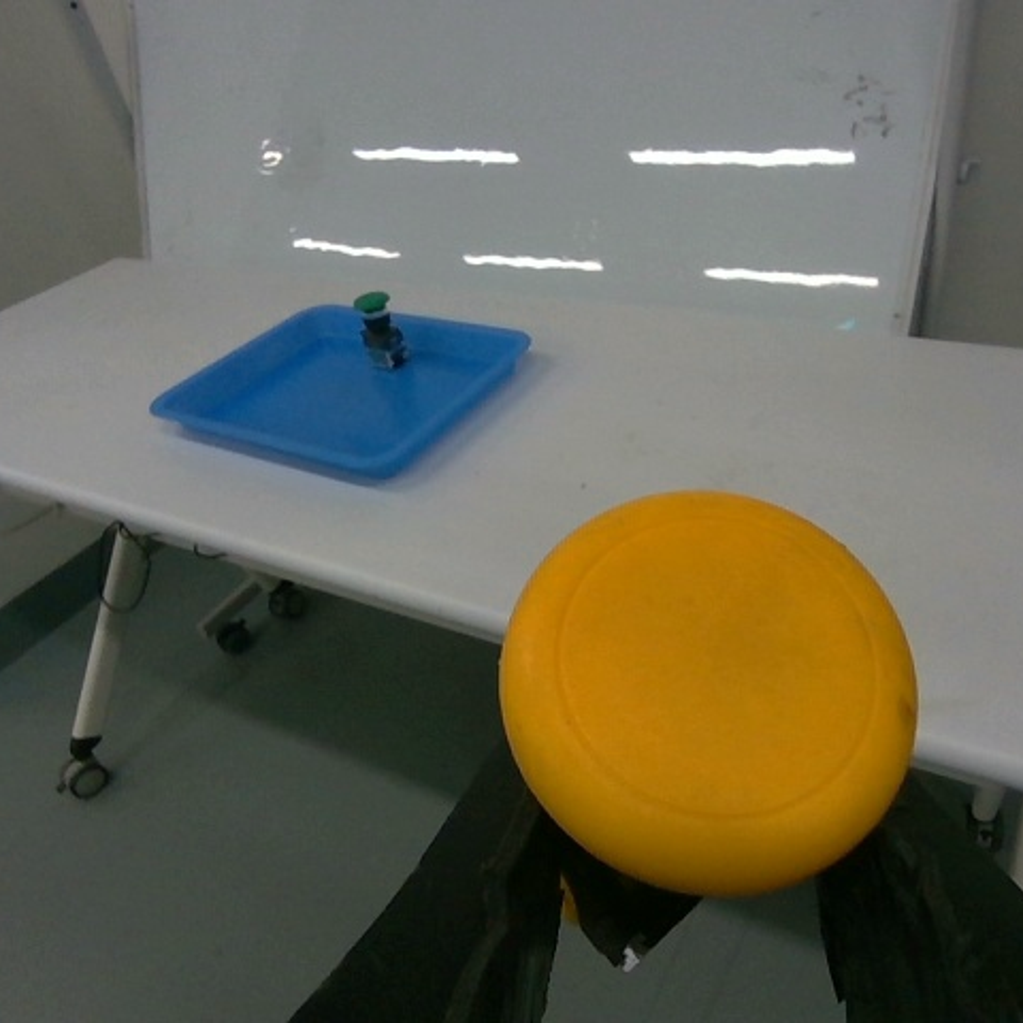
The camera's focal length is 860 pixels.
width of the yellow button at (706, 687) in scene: 1.4 in
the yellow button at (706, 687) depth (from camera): 2.9 in
